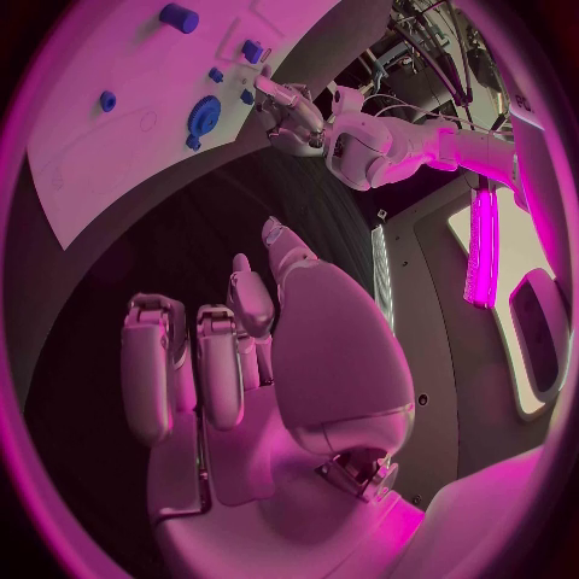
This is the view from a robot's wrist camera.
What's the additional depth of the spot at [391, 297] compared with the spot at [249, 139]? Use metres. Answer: 1.27 metres
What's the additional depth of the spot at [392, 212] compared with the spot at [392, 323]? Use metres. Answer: 0.91 metres
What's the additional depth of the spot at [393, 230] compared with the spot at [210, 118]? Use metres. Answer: 2.05 metres
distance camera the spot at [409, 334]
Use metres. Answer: 1.31 metres
